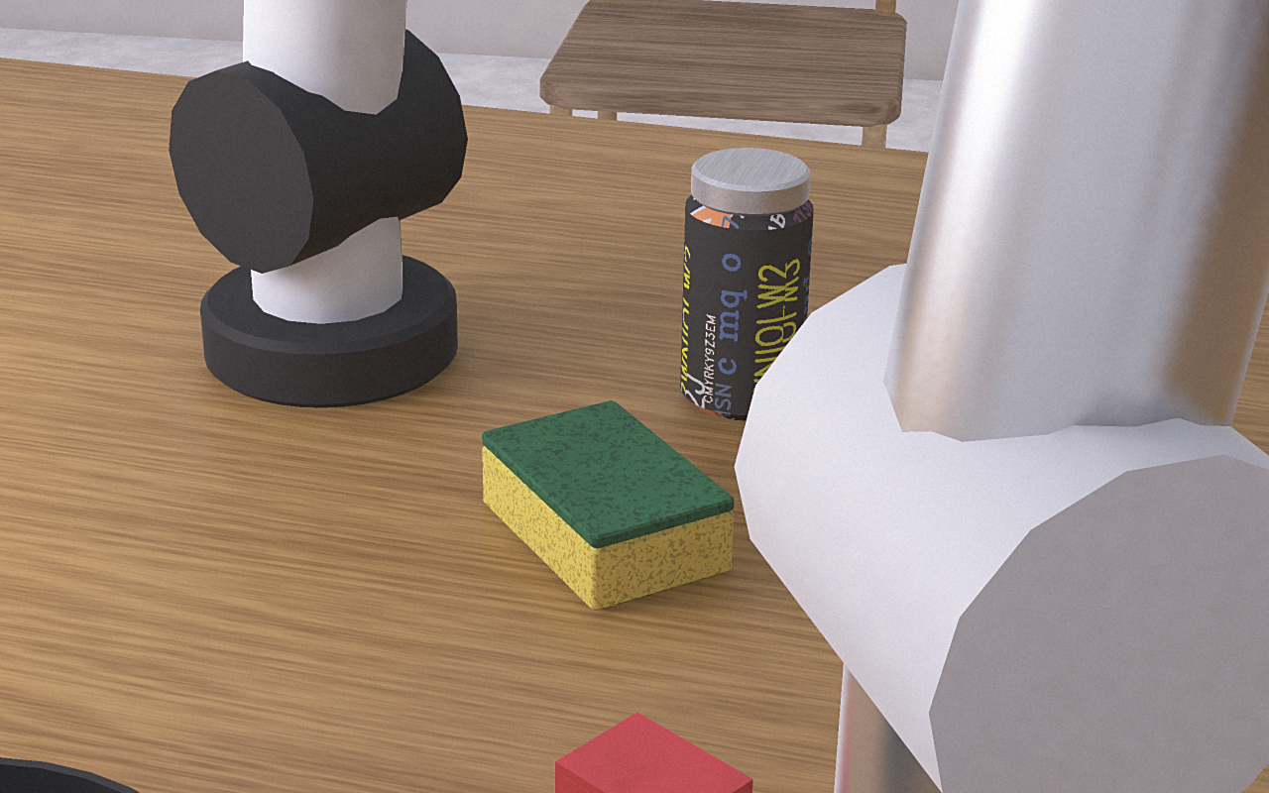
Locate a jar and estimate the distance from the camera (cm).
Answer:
[743, 273], 93.0 cm

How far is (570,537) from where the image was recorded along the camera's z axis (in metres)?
0.818

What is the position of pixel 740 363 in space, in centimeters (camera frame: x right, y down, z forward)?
(5.0, -1.6, 95.1)

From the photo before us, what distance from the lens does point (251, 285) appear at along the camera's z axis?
1.021 metres

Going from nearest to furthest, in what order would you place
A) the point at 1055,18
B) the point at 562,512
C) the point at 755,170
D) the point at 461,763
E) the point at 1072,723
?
the point at 1055,18 < the point at 1072,723 < the point at 461,763 < the point at 562,512 < the point at 755,170

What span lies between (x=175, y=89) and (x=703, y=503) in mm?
739

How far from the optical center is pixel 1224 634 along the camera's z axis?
17.64 inches

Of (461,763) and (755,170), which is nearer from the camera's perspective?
(461,763)

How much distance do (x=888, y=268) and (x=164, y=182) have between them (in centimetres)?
82.6

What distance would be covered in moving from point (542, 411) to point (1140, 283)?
576mm

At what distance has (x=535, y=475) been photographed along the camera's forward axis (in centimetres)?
84.4

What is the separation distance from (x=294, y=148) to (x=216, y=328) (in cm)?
11.8

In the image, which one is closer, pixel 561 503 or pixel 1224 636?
pixel 1224 636

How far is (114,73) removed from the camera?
1.448 m

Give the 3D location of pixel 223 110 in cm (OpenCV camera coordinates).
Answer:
(-19.3, -13.4, 93.2)

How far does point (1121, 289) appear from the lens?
1.386 ft

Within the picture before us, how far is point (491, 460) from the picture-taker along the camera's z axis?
87.4cm

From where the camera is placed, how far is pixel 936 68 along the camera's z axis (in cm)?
392.9
